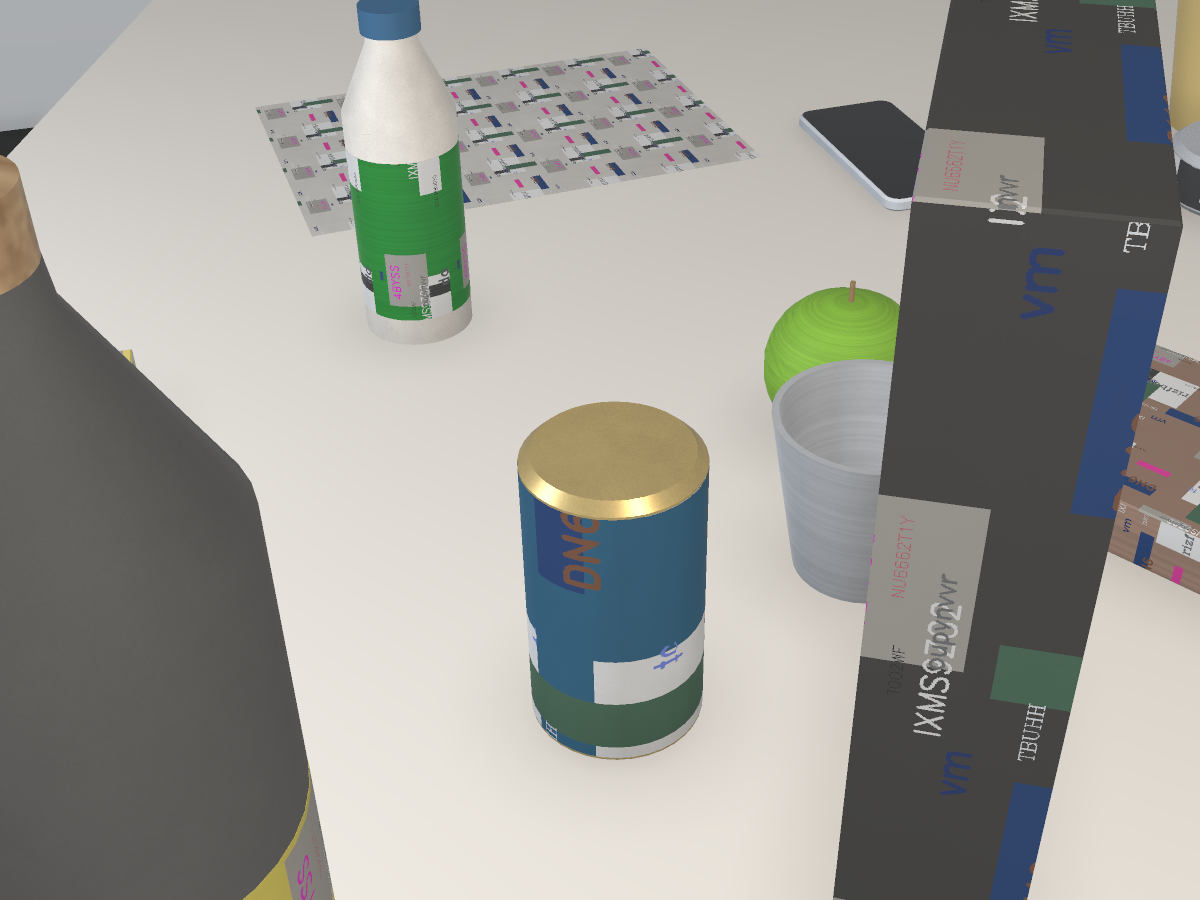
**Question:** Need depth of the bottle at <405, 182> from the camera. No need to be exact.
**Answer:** 748 mm

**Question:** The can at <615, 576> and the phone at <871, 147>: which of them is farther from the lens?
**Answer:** The phone

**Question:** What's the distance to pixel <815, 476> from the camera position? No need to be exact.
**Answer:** 589 mm

